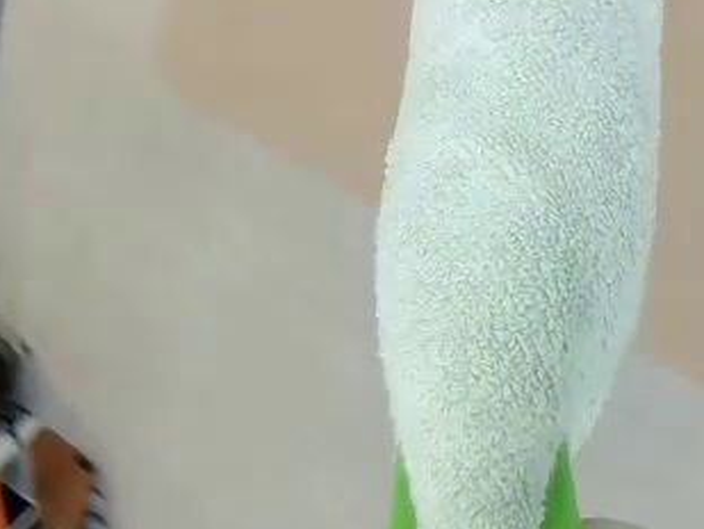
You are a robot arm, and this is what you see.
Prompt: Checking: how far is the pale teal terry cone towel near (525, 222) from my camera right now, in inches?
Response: 5.4 inches

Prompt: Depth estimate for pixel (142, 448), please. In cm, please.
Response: 248.2 centimetres

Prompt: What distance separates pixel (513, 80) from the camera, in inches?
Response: 5.7 inches

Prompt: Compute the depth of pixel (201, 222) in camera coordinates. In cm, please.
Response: 195.1 centimetres

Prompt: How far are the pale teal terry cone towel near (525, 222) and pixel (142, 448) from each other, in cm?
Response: 251.0 centimetres

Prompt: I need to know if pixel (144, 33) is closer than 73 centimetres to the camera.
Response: no

